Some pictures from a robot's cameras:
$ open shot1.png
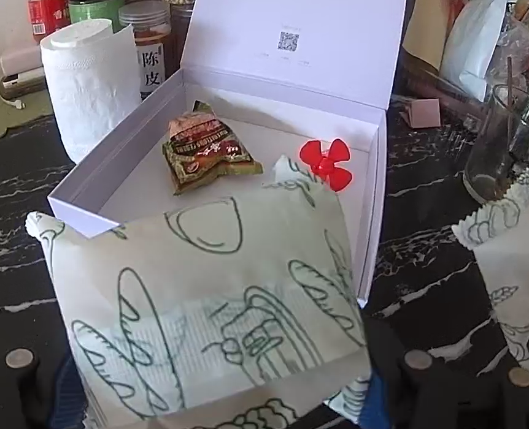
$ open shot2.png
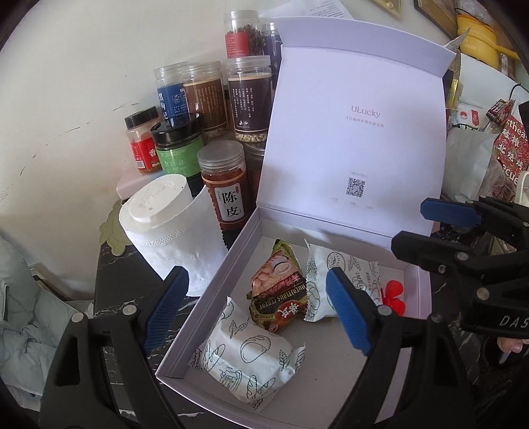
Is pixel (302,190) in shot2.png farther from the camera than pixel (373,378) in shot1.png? Yes.
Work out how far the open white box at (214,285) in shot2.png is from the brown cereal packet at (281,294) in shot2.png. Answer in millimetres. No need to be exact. 67
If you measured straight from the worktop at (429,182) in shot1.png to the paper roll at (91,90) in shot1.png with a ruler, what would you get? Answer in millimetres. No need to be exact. 343
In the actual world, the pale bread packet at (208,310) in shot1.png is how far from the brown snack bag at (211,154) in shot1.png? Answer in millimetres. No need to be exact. 256
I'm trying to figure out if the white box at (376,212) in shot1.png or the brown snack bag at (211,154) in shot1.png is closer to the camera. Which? white box
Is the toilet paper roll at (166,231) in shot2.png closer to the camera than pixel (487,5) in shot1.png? Yes.
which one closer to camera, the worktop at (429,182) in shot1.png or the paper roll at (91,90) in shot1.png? paper roll
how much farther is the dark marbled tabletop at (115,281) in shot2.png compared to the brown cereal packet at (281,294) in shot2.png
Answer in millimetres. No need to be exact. 48
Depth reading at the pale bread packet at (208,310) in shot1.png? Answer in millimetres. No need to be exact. 73
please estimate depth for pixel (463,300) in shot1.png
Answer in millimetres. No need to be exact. 276
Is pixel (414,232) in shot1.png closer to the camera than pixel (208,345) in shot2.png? No.
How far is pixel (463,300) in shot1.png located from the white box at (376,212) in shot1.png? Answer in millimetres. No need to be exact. 113
